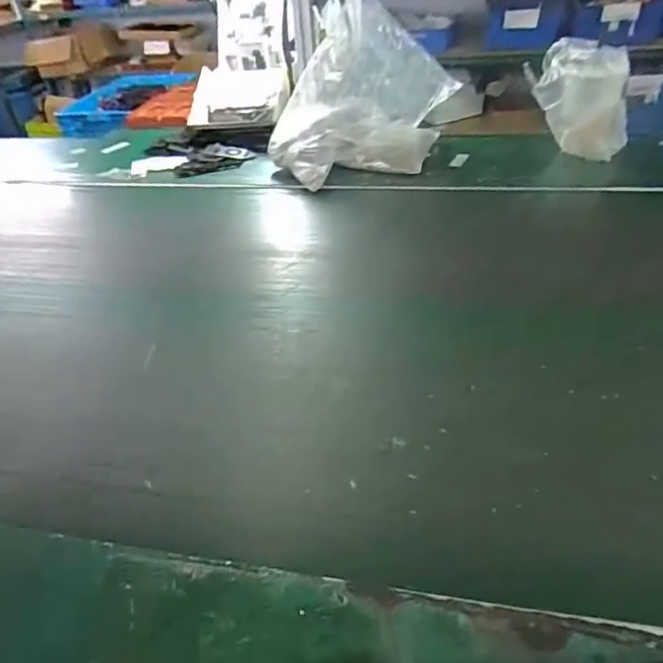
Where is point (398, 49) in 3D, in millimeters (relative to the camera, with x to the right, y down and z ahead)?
(122, -510, 1027)

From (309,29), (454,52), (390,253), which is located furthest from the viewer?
(454,52)

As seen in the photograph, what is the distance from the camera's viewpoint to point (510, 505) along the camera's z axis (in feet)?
4.377

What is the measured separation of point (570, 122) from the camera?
1.043m

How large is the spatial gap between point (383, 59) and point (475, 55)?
159.4 centimetres

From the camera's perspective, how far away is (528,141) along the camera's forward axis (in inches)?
46.83

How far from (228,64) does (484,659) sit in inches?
55.85

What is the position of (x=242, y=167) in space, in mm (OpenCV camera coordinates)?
(-192, -353, 1222)

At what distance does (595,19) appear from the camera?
6.783 ft

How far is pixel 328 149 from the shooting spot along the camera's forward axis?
43.87 inches

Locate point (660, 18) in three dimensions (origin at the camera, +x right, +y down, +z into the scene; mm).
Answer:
(1166, -1110, 2010)

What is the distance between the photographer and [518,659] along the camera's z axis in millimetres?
419

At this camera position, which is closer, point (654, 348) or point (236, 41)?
point (654, 348)

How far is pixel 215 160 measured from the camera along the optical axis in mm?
1239

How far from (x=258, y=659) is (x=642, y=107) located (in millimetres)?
2612

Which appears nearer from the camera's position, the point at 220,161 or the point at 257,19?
the point at 220,161

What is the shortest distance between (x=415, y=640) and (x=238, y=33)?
1.417 meters

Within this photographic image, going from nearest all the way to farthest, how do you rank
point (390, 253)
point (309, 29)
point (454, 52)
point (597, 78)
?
point (597, 78), point (309, 29), point (390, 253), point (454, 52)

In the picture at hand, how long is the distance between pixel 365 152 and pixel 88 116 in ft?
4.804

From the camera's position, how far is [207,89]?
4.382 ft

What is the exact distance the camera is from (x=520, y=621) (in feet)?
1.394

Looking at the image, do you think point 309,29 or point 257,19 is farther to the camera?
point 257,19

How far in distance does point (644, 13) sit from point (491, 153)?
1457 millimetres
